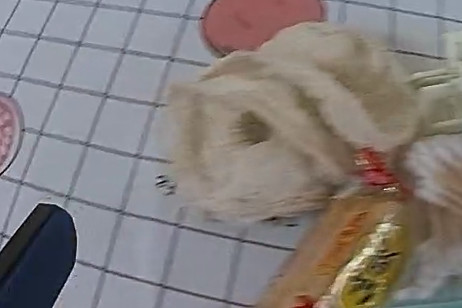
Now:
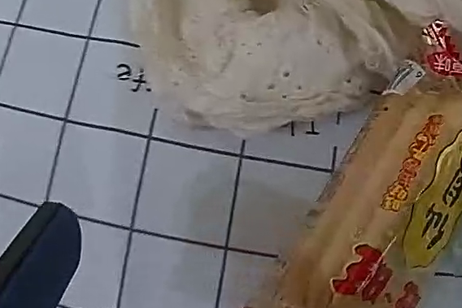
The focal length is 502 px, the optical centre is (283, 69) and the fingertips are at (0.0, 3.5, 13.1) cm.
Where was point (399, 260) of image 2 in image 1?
out of view
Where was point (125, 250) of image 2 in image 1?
[158, 300]
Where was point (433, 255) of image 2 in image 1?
out of view
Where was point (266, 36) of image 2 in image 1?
[254, 160]
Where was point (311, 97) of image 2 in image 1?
[281, 201]
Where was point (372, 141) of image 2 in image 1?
[320, 231]
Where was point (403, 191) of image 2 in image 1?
[332, 263]
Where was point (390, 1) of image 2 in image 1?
[340, 134]
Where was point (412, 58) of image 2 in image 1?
[355, 173]
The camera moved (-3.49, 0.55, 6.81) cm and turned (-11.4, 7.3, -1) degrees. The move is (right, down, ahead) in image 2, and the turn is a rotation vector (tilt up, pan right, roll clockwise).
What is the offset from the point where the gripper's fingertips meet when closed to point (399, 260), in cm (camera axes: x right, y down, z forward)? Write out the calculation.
In image 1: out of view, so can't triangulate
Depth by eye ≈ 11.9 cm
Right of the camera ≈ 3.0 cm
Down from the camera ≈ 4.9 cm
Offset = (right, down, depth) - fingertips = (3.0, 4.9, 11.9) - (0.0, 3.5, 13.1) = (3.0, 1.4, -1.2) cm
Would the fingertips close on that exact spot? maybe
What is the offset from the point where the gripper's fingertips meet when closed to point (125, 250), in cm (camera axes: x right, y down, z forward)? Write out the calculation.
In image 1: (158, 300)
Lens distortion: too large to triangulate
Depth by eye ≈ 13.9 cm
Right of the camera ≈ -4.8 cm
Down from the camera ≈ 5.5 cm
Offset = (right, down, depth) - fingertips = (-4.8, 5.5, 13.9) - (0.0, 3.5, 13.1) = (-4.8, 2.0, 0.8) cm
Would the fingertips close on that exact spot? no
